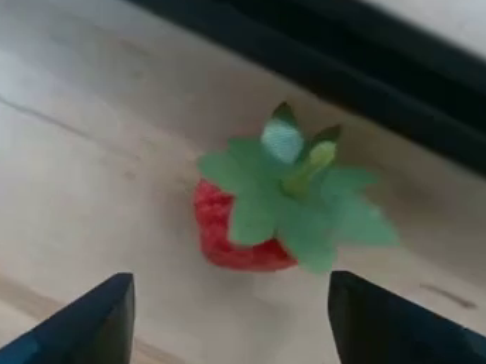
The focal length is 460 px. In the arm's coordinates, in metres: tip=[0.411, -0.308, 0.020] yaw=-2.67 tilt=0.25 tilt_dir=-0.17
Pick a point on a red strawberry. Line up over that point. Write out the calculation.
Red strawberry: pixel (215, 209)
Where the gripper would land: (244, 273)
Error right in the image ≈ -0.006 m
Error up in the image ≈ 0.019 m
Image right, in the arm's axes = (cos(yaw), sin(yaw)) = (cos(-2.67), sin(-2.67)) = (-0.891, -0.454)
Image up, in the arm's axes = (-sin(yaw), cos(yaw)) = (0.454, -0.891)
Move = error right × image right + error up × image up = -0.006 × (-0.891, -0.454) + 0.019 × (0.454, -0.891) = (0.014, -0.014) m
New position = tip + move = (0.411, -0.308) + (0.014, -0.014) = (0.425, -0.322) m
Distance to move = √(0.014² + (-0.014)²) = 0.01980 m
Lined up before moving (within 0.02 m)? 0.01980 < 0.02, so yes
